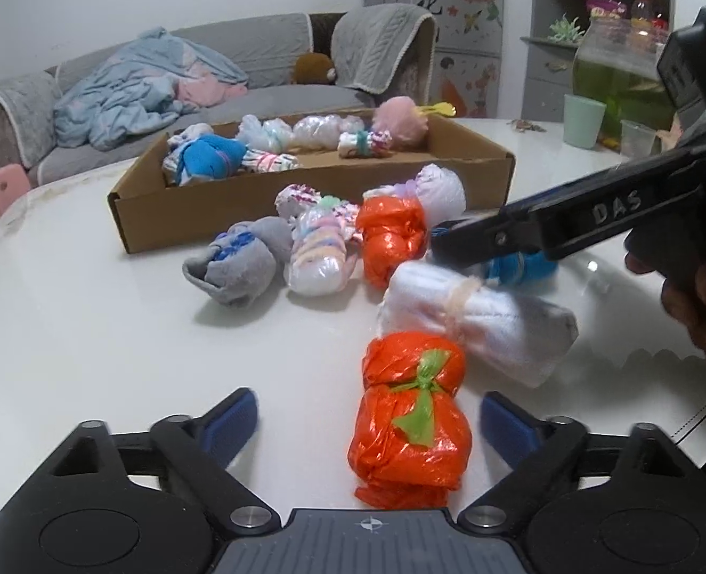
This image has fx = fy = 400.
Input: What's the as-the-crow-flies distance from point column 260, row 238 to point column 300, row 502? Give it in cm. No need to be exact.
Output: 15 centimetres
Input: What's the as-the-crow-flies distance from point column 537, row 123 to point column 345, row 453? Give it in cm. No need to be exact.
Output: 78 centimetres
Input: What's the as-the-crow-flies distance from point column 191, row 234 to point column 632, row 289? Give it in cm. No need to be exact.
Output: 33 centimetres
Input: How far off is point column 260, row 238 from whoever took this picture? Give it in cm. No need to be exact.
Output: 22 centimetres
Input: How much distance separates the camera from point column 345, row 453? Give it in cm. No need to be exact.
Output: 15 centimetres
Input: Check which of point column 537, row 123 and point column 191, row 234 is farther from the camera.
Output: point column 537, row 123
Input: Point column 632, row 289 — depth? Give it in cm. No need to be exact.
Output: 23 centimetres
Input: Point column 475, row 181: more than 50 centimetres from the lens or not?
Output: nope
